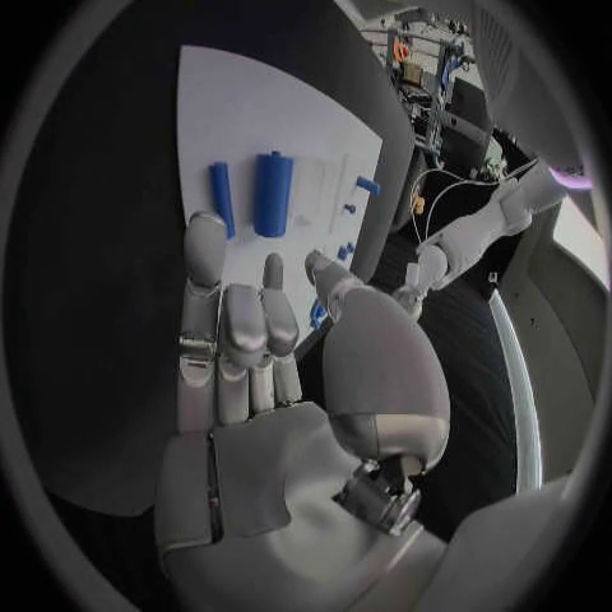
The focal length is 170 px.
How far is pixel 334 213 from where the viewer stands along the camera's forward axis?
0.896 ft

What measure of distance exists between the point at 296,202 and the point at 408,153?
2.102ft

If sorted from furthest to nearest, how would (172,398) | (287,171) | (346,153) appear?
1. (346,153)
2. (172,398)
3. (287,171)

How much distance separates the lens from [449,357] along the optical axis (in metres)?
1.12

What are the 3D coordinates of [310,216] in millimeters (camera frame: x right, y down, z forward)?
(13, -101, 228)

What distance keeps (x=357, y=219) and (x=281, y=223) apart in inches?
11.08

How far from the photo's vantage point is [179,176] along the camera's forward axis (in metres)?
0.09

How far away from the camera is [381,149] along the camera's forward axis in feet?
1.02

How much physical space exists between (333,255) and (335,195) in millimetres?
107

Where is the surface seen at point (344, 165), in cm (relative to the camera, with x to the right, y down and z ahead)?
(6.9, -17.7, 23.1)

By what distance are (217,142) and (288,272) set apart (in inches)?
6.54

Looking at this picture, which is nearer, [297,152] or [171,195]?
[171,195]

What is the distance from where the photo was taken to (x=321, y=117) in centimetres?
15.8

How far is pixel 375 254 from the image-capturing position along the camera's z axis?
26.86 inches

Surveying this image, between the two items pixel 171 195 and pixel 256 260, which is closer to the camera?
pixel 171 195

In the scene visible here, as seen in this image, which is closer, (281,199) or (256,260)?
(281,199)

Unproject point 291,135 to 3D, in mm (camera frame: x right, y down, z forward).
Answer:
(-10, -140, 144)

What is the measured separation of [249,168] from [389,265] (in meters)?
2.00

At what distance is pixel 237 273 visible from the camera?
0.18 meters

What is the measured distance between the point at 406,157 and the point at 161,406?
2.790 feet

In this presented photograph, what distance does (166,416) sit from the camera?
0.536ft

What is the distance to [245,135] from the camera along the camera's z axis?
0.370 ft

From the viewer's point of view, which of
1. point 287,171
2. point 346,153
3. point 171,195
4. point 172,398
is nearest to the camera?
point 171,195
